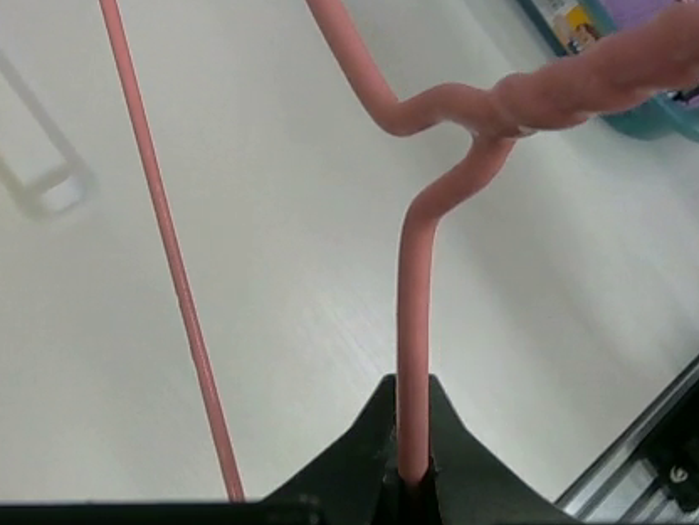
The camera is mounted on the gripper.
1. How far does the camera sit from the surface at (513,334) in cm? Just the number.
49.6
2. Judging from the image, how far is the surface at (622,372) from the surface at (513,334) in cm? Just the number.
10.6
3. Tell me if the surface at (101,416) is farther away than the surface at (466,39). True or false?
false
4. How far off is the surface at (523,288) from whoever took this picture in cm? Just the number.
50.8
